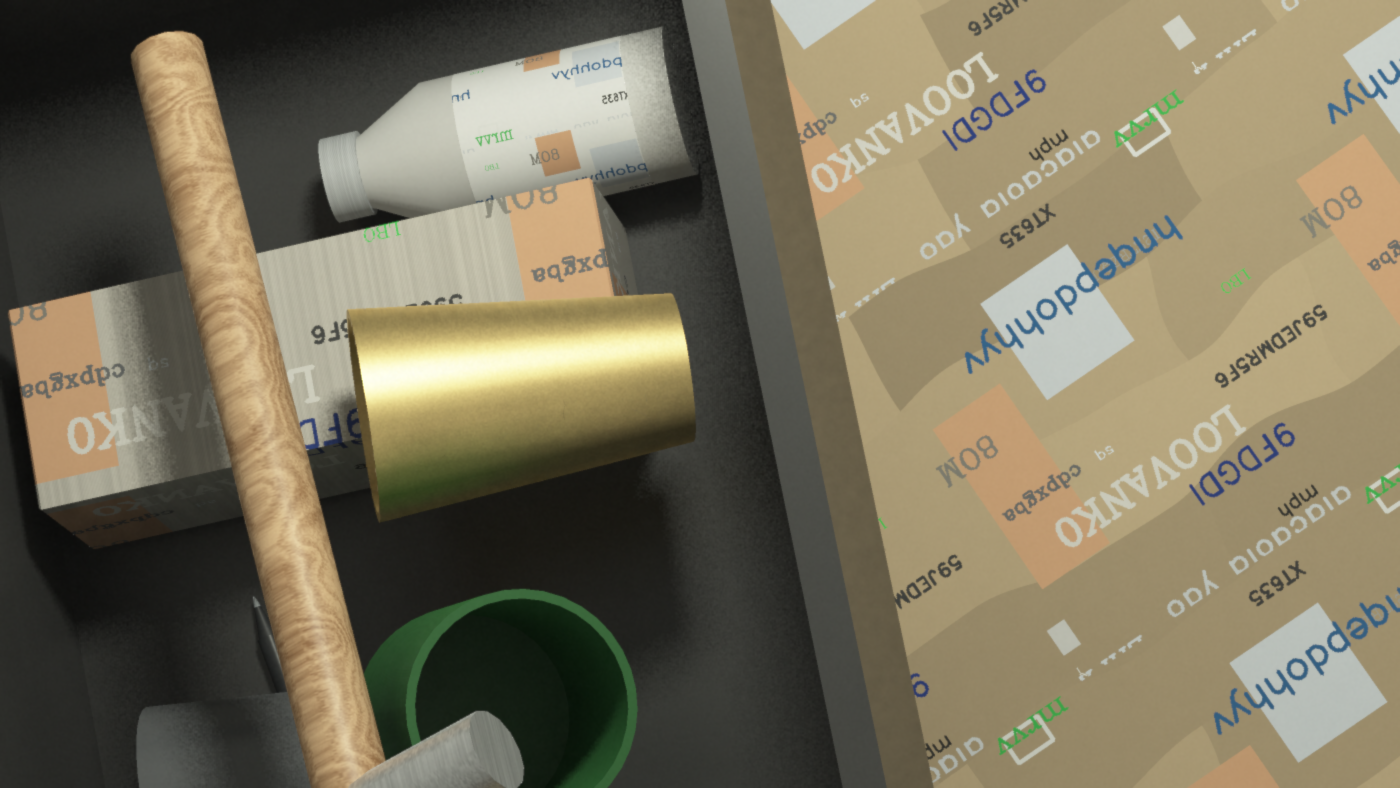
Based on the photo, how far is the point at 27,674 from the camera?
189.4 cm

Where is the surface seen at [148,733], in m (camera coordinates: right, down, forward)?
(-0.187, 0.115, 1.899)

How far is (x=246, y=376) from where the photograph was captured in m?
1.817

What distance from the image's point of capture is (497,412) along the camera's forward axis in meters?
1.828

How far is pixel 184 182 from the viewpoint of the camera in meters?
1.852

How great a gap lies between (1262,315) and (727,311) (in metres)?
0.187

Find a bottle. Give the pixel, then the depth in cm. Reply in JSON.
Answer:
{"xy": [521, 131], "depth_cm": 193.1}

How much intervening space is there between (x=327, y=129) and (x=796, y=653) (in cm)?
25.4

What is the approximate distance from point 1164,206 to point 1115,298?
37mm

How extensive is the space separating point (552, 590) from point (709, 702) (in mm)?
69

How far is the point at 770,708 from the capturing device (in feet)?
6.364

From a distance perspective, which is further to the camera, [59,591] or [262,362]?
[59,591]

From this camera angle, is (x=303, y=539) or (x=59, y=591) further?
(x=59, y=591)

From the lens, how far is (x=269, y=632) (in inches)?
77.27

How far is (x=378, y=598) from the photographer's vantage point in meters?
1.966

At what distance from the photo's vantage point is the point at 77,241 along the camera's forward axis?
200.3 cm

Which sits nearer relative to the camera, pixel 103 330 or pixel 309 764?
pixel 309 764

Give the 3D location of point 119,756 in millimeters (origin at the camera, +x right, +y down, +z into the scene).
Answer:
(-205, 128, 1971)
